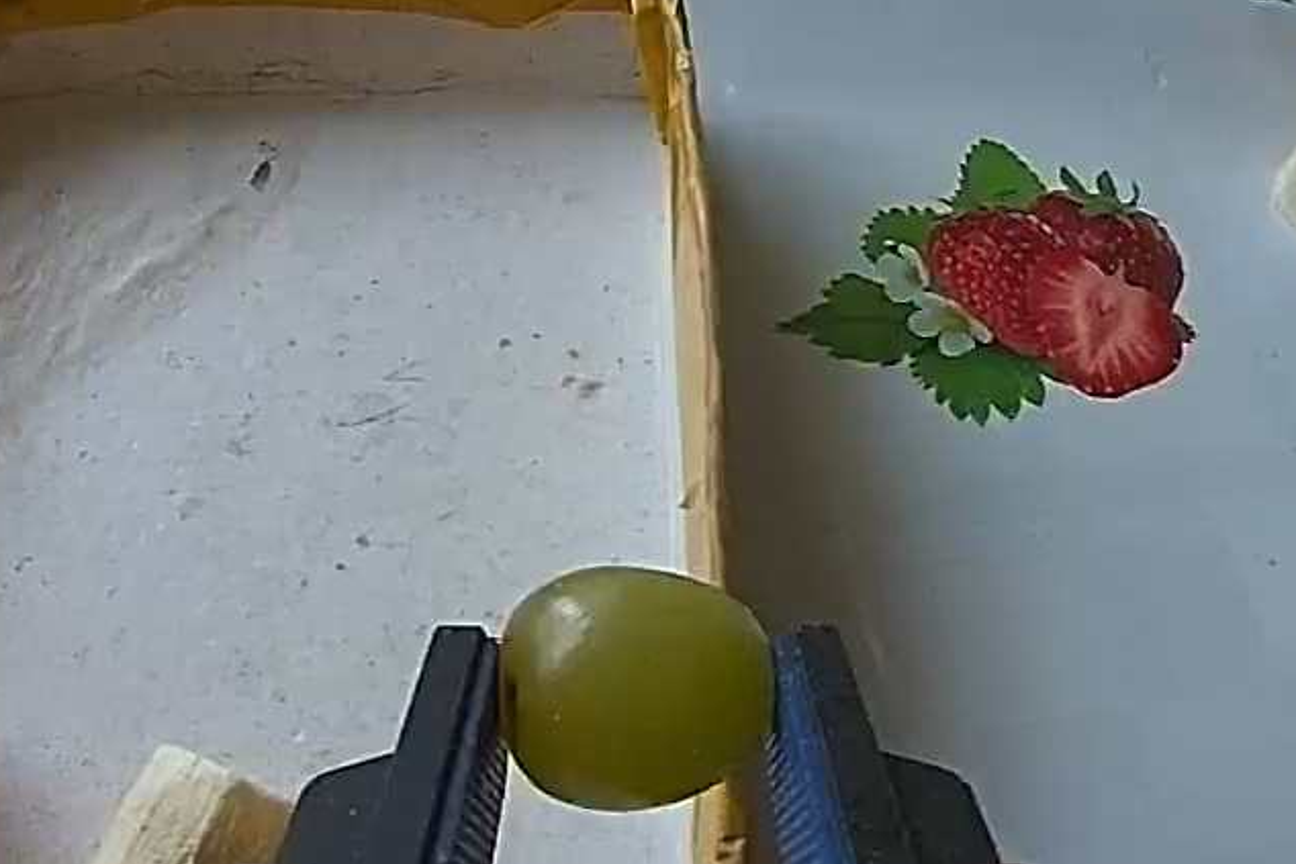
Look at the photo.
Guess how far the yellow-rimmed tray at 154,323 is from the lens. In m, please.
0.238

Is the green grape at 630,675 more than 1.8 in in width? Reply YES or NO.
NO

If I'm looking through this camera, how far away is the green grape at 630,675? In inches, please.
4.4

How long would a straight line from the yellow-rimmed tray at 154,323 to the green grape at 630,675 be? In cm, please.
16.2

